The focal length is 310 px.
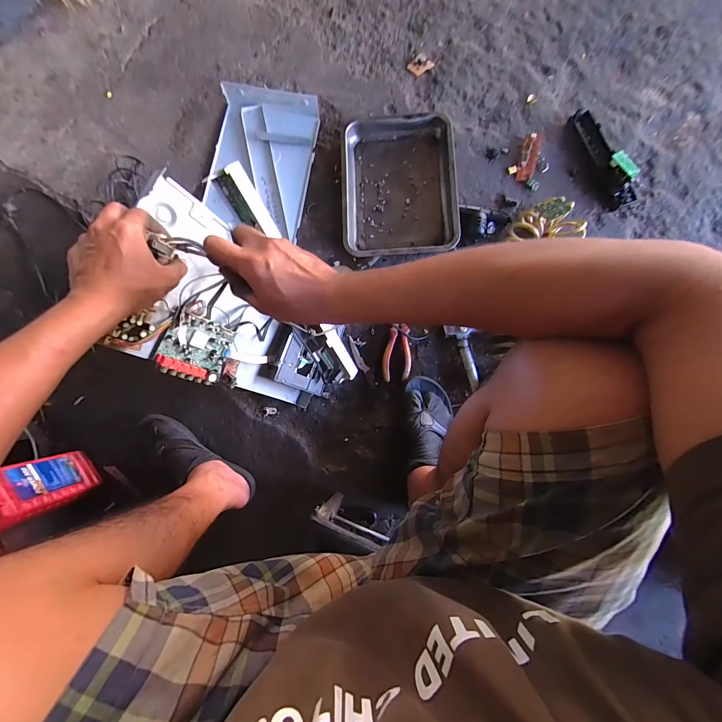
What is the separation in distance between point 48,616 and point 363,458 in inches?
20.84

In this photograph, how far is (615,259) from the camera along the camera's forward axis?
0.637 feet

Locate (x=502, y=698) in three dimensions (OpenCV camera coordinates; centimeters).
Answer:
(7.3, 17.4, 16.1)

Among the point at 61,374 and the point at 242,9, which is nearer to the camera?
the point at 61,374

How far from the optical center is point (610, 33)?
2.683 feet

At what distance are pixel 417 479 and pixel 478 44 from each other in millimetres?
1093

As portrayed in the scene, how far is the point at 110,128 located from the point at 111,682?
1.067 metres

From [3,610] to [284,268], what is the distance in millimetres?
313

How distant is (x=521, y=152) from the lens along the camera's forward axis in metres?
0.776

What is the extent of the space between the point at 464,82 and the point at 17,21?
113.8cm

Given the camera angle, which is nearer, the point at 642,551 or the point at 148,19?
the point at 642,551

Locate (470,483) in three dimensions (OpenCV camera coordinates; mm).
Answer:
(99, 110, 280)

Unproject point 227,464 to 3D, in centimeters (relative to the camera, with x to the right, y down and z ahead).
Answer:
(-28.0, 21.7, 66.0)

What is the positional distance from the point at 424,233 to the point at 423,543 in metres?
0.647

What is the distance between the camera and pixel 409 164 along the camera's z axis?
771mm

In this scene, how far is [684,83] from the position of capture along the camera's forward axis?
0.786 meters

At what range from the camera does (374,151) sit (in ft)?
2.563

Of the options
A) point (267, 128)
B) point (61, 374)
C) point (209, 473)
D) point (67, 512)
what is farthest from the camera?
point (267, 128)

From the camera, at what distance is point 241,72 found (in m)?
0.806

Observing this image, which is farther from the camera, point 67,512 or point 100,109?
point 100,109

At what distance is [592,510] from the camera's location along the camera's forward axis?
0.207 meters

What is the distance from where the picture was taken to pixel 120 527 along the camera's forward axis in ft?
1.033

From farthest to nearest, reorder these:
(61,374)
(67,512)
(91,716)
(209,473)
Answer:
(67,512) → (209,473) → (61,374) → (91,716)
